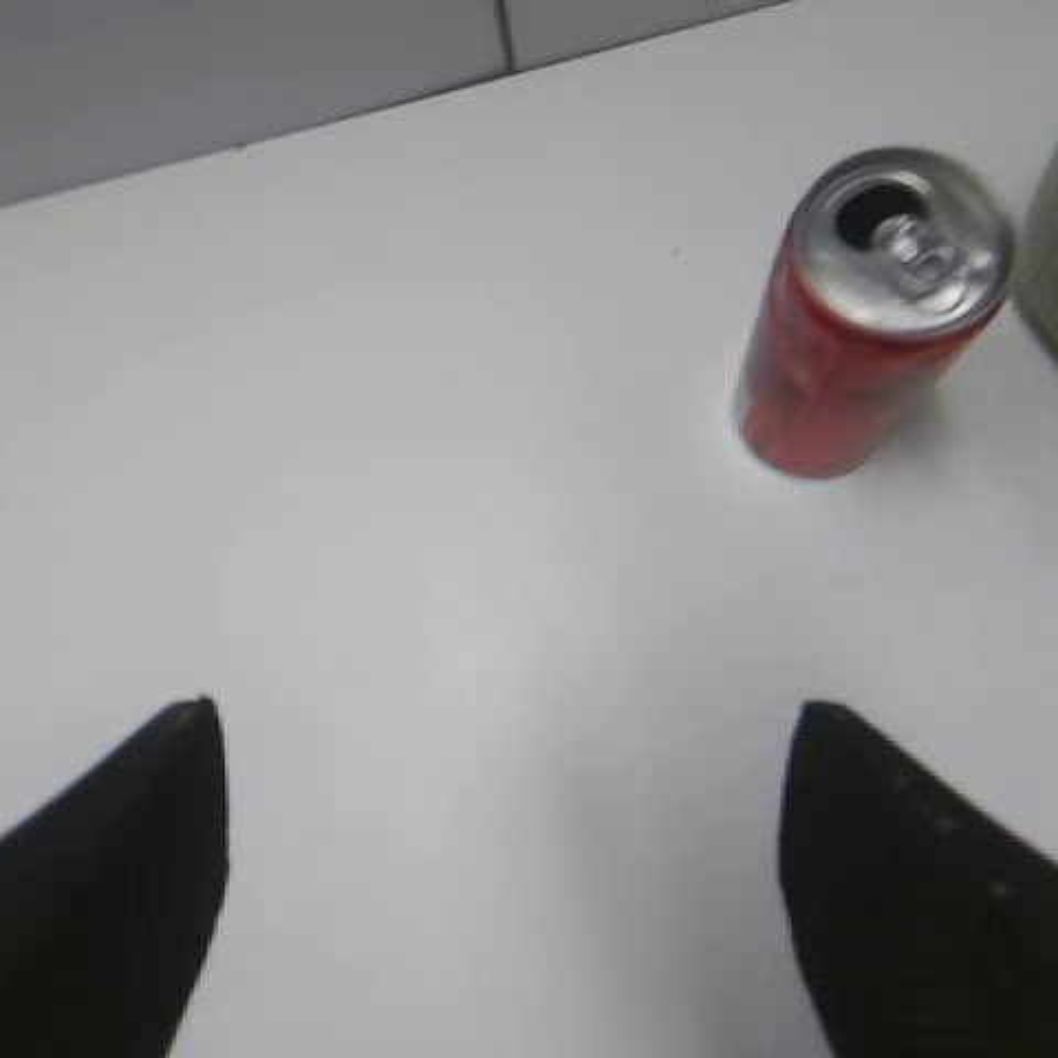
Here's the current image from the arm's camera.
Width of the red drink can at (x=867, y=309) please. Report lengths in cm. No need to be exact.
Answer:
~5 centimeters
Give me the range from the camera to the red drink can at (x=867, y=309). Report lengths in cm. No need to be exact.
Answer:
~27 centimeters
